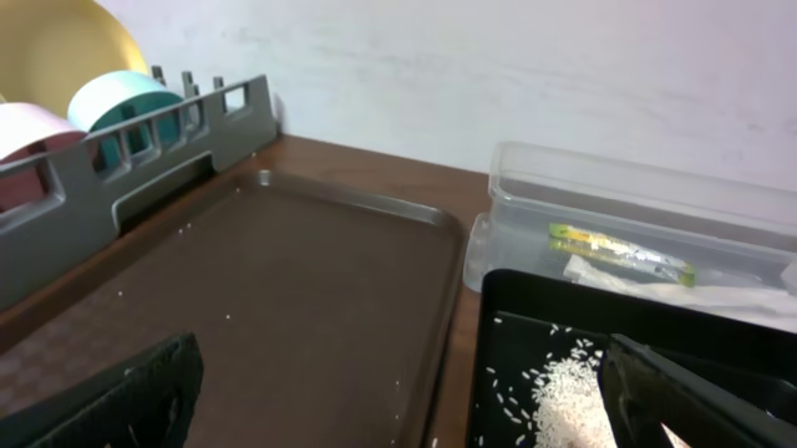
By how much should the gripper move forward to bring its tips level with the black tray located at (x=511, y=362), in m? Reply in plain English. Only counting the approach direction, the black tray located at (x=511, y=362) is forward of the fingertip plane by 0.167 metres.
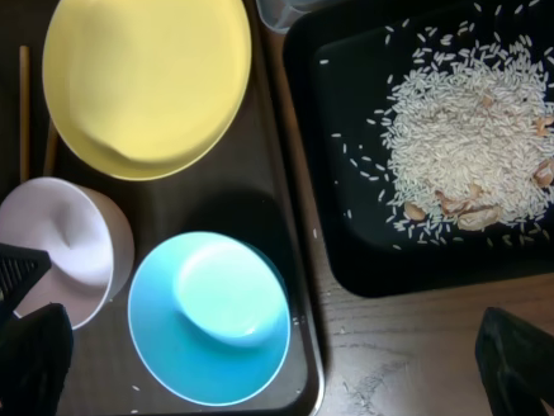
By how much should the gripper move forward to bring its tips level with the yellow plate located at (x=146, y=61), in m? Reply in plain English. Only counting the approach direction, the yellow plate located at (x=146, y=61) is forward of the fingertip plane by 0.279 metres.
